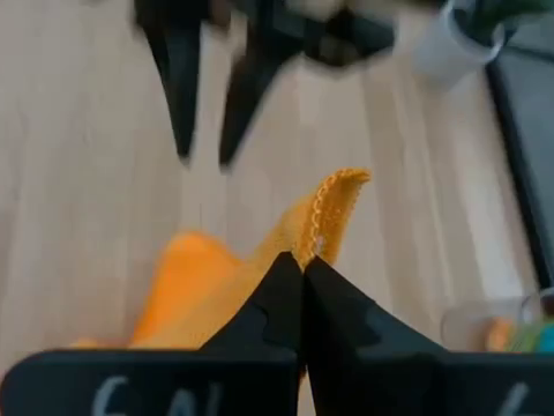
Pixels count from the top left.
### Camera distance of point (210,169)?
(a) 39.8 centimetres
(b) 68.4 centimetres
a

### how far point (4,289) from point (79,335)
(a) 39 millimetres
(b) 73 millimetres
b

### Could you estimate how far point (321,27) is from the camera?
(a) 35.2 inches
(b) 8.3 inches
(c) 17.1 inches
b

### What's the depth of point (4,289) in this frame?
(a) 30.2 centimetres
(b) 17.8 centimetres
a

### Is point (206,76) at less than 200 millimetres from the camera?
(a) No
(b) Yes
a

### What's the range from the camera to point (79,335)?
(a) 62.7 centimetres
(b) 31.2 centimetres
b

